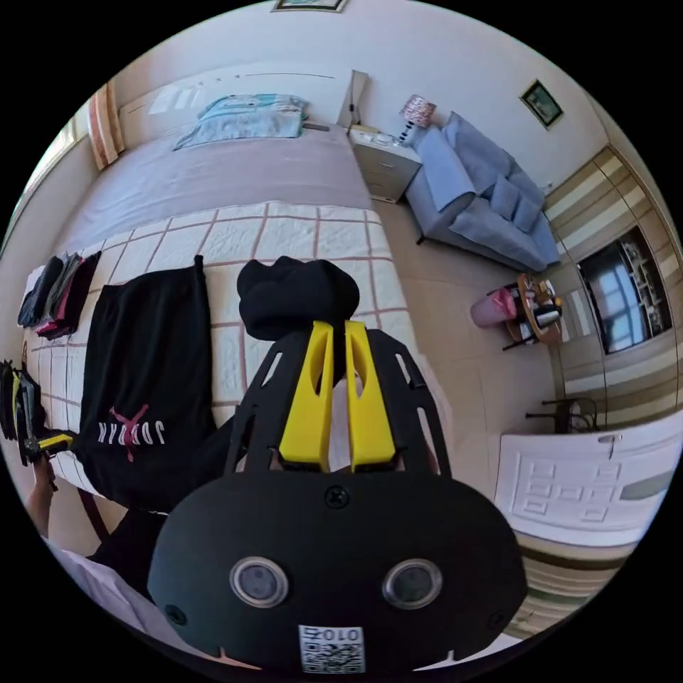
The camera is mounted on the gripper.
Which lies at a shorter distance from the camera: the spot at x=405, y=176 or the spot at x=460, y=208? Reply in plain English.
In this photo, of the spot at x=405, y=176 and the spot at x=460, y=208, the one closer to the camera is the spot at x=460, y=208.

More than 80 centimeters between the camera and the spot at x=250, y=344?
No

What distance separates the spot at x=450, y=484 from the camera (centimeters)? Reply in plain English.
The picture puts the spot at x=450, y=484 at a depth of 4.5 centimeters.

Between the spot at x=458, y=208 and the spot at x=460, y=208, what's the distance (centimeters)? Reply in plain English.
The spot at x=460, y=208 lies at a distance from the spot at x=458, y=208 of about 1.8 centimeters.

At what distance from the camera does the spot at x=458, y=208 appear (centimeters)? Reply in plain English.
Along the camera's viewing axis, the spot at x=458, y=208 is 102.1 centimeters out.

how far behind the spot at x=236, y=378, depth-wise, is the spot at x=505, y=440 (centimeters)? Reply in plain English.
The depth gap between the spot at x=236, y=378 and the farther spot at x=505, y=440 is 82.2 centimeters.

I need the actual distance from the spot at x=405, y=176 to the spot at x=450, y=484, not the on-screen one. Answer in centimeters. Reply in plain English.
From the spot at x=405, y=176 to the spot at x=450, y=484 it is 199.5 centimeters.

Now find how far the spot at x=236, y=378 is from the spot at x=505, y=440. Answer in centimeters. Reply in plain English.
A straight line from the spot at x=505, y=440 to the spot at x=236, y=378 would be 196.8 centimeters long.

